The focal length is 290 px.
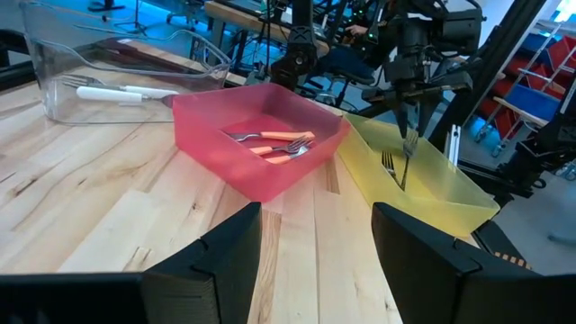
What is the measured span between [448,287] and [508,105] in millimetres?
3987

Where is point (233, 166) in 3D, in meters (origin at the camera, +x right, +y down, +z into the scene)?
(-0.070, 0.002, 0.355)

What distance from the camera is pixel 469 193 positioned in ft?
1.55

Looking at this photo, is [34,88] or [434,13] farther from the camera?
[434,13]

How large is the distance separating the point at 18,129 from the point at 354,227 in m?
0.42

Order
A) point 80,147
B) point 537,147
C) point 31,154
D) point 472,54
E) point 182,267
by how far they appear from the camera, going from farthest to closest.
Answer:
point 537,147
point 472,54
point 80,147
point 31,154
point 182,267

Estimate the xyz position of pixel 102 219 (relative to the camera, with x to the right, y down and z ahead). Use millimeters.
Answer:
(-176, 51, 270)

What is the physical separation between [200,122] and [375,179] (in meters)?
0.26

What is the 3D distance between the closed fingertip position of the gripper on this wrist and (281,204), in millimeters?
266

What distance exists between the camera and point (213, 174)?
380 mm

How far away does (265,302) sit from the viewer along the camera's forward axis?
0.836 ft

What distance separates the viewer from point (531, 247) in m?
2.23

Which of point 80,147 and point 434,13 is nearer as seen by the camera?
point 80,147

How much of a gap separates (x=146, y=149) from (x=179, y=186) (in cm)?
8.2

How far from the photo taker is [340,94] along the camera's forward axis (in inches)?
120.67

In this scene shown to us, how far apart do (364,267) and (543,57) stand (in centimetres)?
449.1

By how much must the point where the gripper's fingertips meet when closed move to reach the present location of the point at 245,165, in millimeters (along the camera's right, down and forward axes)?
(-64, -19, 234)

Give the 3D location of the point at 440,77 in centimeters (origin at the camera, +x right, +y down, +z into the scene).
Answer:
(25.2, -14.7, 48.9)

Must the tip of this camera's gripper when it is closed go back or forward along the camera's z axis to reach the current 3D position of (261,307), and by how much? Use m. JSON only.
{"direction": "forward", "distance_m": 0.141}

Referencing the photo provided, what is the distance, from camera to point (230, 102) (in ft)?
1.57

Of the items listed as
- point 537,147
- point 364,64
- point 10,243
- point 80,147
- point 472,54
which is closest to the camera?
point 10,243

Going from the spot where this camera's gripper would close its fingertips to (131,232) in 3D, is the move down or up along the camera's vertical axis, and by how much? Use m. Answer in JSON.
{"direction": "down", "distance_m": 0.044}

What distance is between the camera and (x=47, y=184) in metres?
0.28

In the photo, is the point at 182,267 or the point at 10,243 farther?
the point at 10,243

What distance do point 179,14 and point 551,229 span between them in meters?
4.65

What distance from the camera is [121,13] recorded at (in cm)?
337.8

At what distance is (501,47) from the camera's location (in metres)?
0.52
